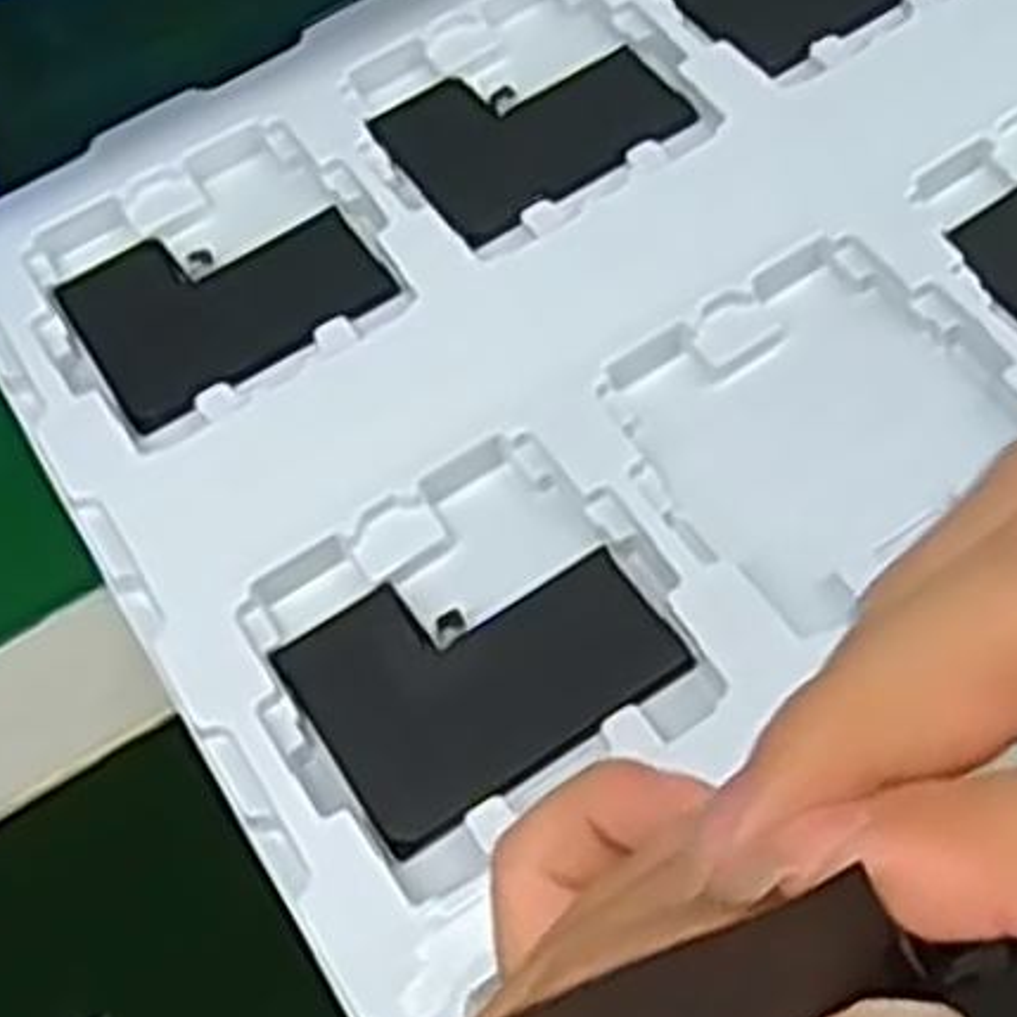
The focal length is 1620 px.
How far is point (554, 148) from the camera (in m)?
0.469
